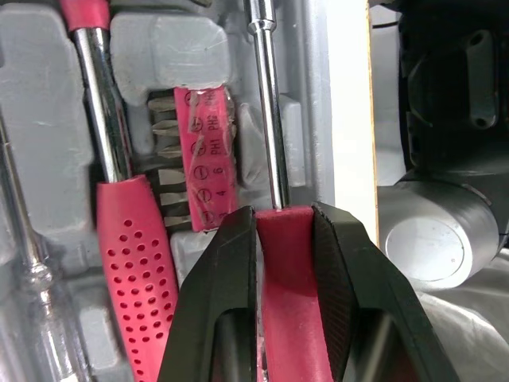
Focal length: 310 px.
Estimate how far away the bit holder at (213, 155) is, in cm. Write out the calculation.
Physical size ≈ 1.7 cm
Endpoints: (182, 160), (233, 153)
Size in the image = √((233 - 182)² + (160 - 153)²) = 51 px
Distance from the camera = focal length × physical size / size in the image = 310 × 1.7 / 51 = 10.3 cm
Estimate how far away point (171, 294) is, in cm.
10.8
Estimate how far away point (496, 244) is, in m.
0.239
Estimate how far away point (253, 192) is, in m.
0.113
